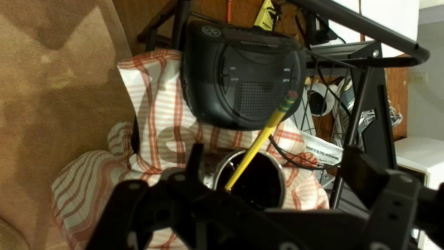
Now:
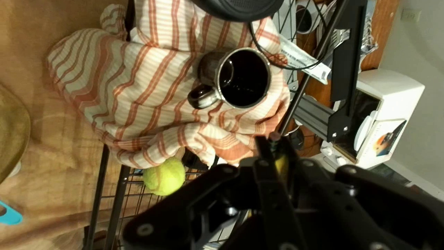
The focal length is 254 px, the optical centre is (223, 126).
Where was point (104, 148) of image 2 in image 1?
out of view
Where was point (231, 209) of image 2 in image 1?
moved
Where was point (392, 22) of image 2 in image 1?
[407, 89]
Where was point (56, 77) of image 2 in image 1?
[56, 209]
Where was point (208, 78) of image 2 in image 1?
hidden
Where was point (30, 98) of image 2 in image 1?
[32, 229]
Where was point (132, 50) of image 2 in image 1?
[131, 180]
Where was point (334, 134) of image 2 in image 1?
hidden
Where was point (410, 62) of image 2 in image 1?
[434, 122]
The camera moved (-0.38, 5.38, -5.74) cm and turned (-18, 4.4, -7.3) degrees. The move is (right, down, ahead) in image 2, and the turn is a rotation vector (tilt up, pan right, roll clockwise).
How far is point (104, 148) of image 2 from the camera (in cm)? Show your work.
In image 1: out of view, so can't triangulate
Depth ≈ 54.9 cm
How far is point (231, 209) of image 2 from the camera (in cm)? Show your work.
In image 1: it moved, so can't triangulate
Depth ≈ 12.2 cm
